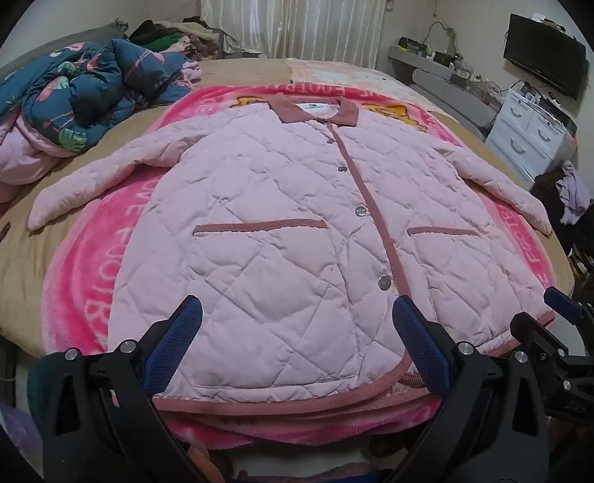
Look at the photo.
(1) Locate a pink quilted jacket with one point.
Solution: (280,228)
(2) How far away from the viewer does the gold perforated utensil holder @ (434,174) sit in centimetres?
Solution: There isn't a gold perforated utensil holder in this view.
(3) Tell me the distance from the viewpoint to the spot at (124,233). Measure in centimetres.
Solution: I'd estimate 26.0 centimeters.
(4) How far away does the spot at (138,225) sit from the point where this was shot in centimetres?
Solution: I'd say 23.6 centimeters.
